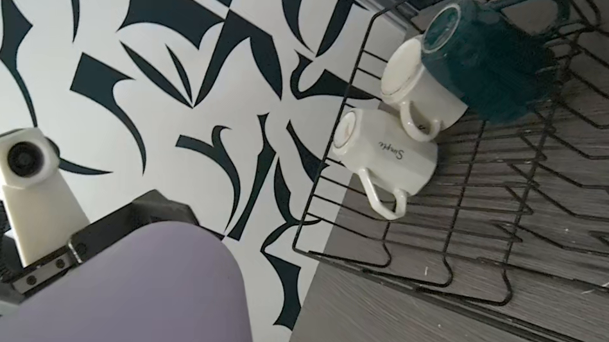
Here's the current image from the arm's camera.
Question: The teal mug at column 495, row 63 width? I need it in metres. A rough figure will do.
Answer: 0.11

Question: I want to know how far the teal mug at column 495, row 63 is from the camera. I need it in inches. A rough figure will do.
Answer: 15

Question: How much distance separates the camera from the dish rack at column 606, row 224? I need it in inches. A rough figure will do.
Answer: 14

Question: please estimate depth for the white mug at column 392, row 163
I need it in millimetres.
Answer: 501

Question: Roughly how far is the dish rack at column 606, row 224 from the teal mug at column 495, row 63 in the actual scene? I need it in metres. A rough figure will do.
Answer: 0.16

